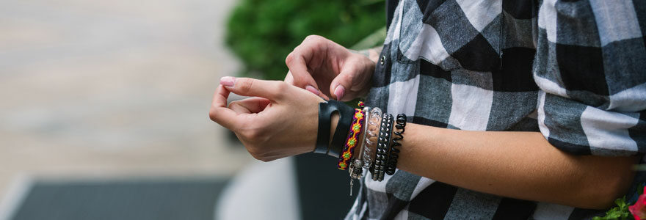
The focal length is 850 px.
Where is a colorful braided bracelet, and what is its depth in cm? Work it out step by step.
Location: (351, 139)
Edge pixels: (341, 169), (361, 110)
Apparent size = sqrt((361 - 341)^2 + (169 - 110)^2) = 62 px
Real size ≈ 5.7 cm
Distance from the camera = focal length * real size / apparent size = 850 * 5.7 / 62 = 78.1 cm
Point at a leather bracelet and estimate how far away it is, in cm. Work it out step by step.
Location: (327, 125)
Edge pixels: (327, 152), (338, 101)
Apparent size = sqrt((338 - 327)^2 + (152 - 101)^2) = 52 px
Real size ≈ 4.8 cm
Distance from the camera = focal length * real size / apparent size = 850 * 4.8 / 52 = 78.5 cm
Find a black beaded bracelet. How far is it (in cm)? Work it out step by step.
Location: (382, 147)
Edge pixels: (376, 180), (388, 114)
Apparent size = sqrt((388 - 376)^2 + (180 - 114)^2) = 67 px
Real size ≈ 6.2 cm
Distance from the camera = focal length * real size / apparent size = 850 * 6.2 / 67 = 78.7 cm
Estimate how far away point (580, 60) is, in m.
0.698
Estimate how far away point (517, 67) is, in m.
0.773
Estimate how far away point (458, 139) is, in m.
0.770
